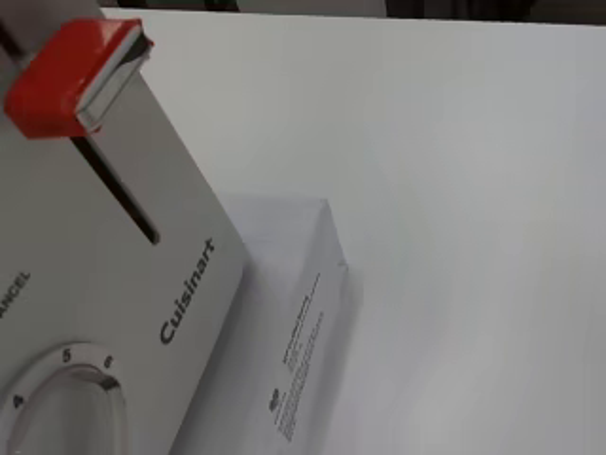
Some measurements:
please estimate depth for the red lever at (74, 74)
Write numbers in words.
five inches
Distance from camera to pixel (538, 391) minus distance to pixel (57, 315): what is it? Write numbers in words.
four inches
Depth to pixel (146, 254), please. Write numbers in words.
seven inches
